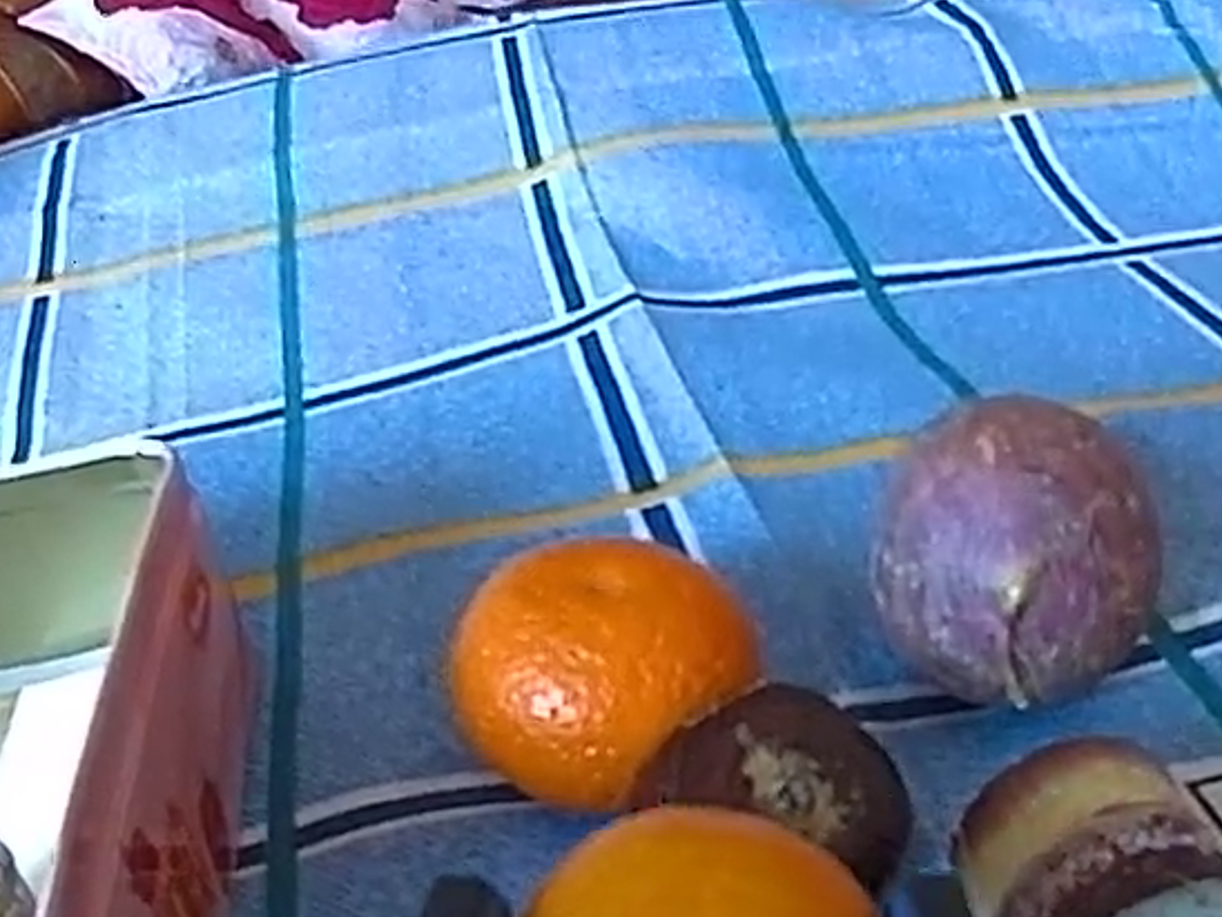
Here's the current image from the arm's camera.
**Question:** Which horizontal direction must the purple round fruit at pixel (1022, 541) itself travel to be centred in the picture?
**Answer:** Left

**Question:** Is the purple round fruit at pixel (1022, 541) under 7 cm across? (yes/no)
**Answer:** Yes

